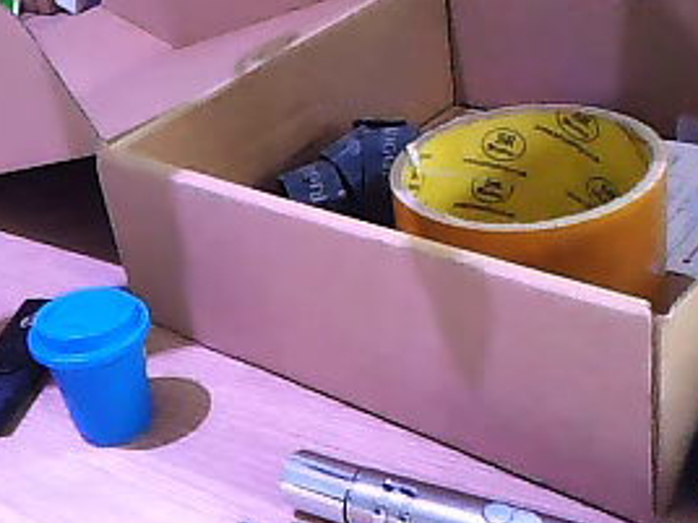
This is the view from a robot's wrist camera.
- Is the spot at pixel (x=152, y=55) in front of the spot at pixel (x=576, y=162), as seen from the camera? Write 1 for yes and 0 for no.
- 0
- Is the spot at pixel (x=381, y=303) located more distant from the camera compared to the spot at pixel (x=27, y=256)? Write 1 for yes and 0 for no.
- 0
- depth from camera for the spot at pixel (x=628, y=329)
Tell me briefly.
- Roughly 28.0 centimeters.
